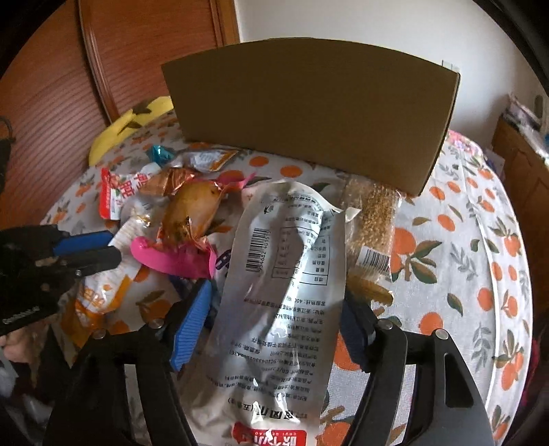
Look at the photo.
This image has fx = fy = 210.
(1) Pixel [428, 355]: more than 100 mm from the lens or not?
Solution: no
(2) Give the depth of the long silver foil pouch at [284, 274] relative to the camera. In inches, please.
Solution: Maybe 3.8 in.
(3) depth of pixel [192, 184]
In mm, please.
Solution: Around 146 mm.
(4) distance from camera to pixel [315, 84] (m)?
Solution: 0.135 m or so.
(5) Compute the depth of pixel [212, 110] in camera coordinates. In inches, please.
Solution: Roughly 8.1 in from the viewpoint.
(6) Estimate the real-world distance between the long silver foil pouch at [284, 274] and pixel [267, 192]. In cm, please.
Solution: approx 5.6 cm
